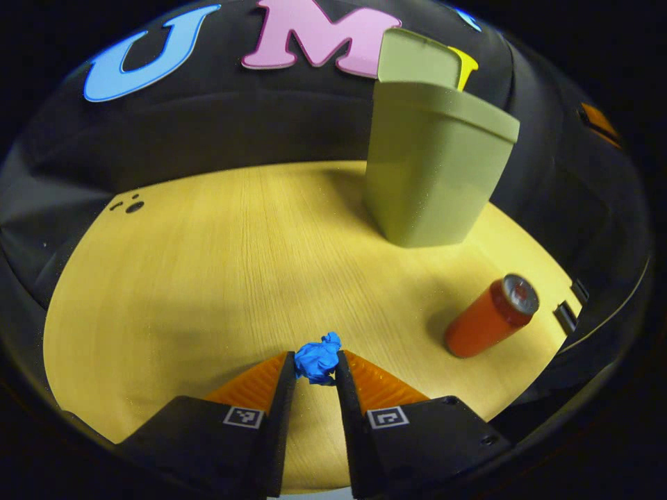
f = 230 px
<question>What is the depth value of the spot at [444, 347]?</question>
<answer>about 219 mm</answer>
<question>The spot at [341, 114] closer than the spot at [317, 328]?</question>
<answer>no</answer>
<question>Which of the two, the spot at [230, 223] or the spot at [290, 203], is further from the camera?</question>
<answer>the spot at [290, 203]</answer>
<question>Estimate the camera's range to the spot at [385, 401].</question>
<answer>about 74 mm</answer>
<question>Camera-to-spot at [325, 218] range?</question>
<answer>about 389 mm</answer>
